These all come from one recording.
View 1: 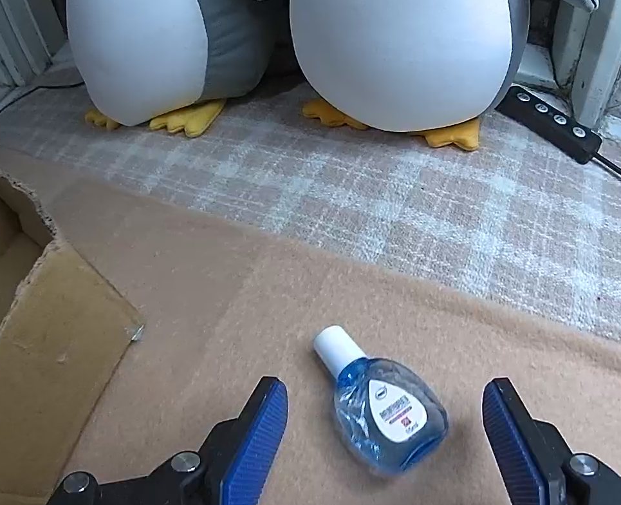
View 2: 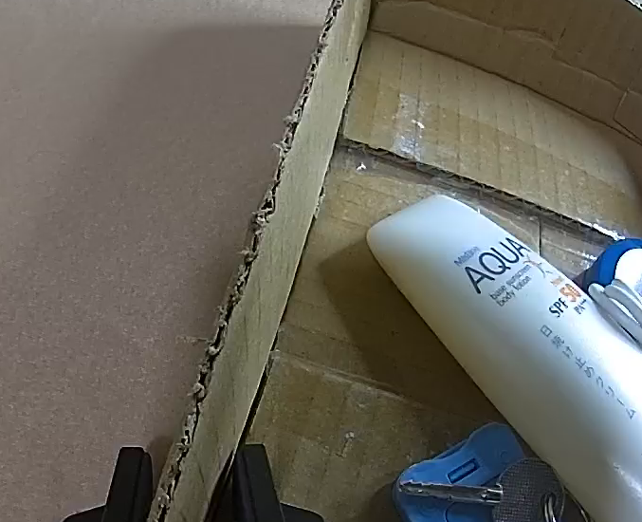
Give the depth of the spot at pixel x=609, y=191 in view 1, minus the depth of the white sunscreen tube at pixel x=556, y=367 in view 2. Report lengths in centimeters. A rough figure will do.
4 centimetres.
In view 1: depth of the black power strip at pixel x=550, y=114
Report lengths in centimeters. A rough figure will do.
20 centimetres.
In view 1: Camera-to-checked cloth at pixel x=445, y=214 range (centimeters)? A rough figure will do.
18 centimetres.
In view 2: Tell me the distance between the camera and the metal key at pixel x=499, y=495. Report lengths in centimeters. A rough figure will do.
13 centimetres.
